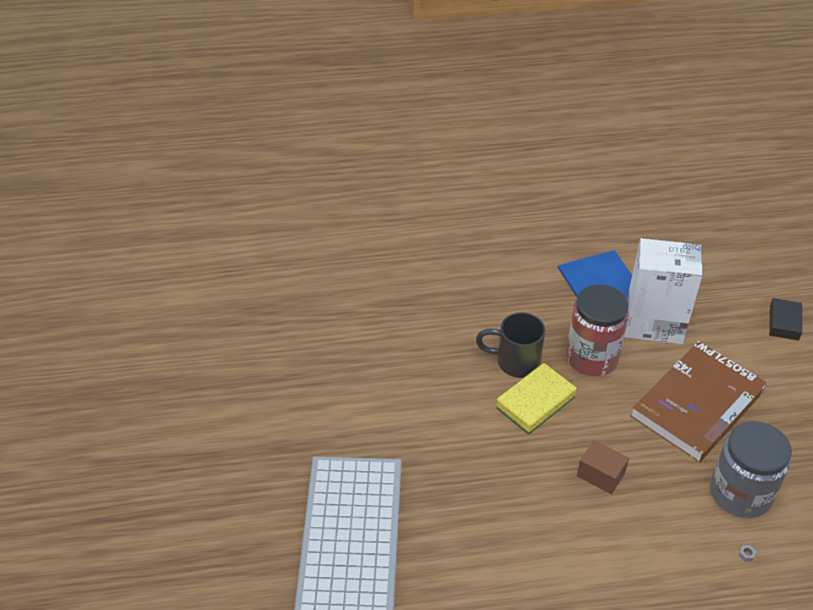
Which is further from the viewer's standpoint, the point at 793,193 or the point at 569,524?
the point at 793,193

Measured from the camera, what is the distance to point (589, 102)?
2181 mm

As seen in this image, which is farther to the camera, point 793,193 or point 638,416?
point 793,193

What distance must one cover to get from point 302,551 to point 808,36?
63.86 inches

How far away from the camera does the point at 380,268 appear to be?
6.113ft

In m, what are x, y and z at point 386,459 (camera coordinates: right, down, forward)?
(-0.029, 0.226, 1.577)

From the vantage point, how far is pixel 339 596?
1.426 metres

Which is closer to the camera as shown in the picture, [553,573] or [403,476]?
[553,573]

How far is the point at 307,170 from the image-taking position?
2039mm

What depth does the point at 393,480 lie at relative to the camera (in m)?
1.548

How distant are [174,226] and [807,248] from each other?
112.2cm

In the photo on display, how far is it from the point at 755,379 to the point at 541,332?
33.7 centimetres

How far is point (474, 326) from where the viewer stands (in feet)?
5.812

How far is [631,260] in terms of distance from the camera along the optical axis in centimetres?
187.5

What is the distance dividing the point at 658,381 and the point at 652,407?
0.170 feet

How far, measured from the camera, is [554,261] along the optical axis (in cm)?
187.4

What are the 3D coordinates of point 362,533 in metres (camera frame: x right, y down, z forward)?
(-0.060, 0.315, 1.490)
